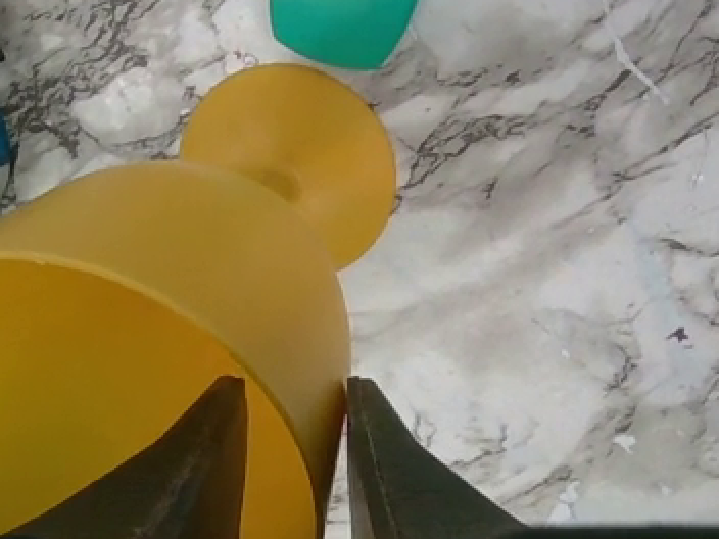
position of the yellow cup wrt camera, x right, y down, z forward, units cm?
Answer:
(-6.6, 1.5, 16.7)
